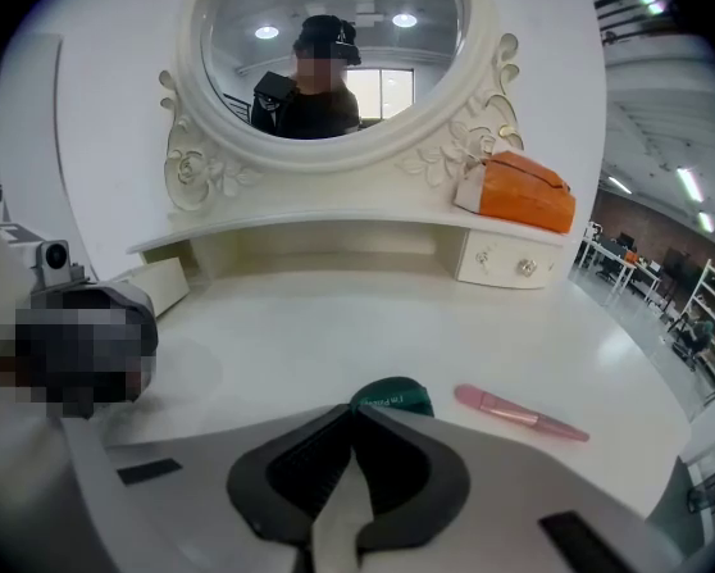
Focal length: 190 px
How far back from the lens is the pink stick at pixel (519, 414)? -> 8.9 centimetres
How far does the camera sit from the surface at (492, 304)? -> 20.4 centimetres
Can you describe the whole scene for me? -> A white vanity table with an ornate oval mirror stands against a white wall, with a dark green item and a pink brush on its top and an orange and white package on the ledge. A black gripper reaches in from the bottom, another device is at the left, and the mirror shows a person in dark clothes and a hat. An office-like room with desks and ceiling lights is visible on the right.
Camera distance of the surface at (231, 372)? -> 13.5 centimetres
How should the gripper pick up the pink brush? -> Gently, across the middle of its handle
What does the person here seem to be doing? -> Tidying or handling items on a vanity table
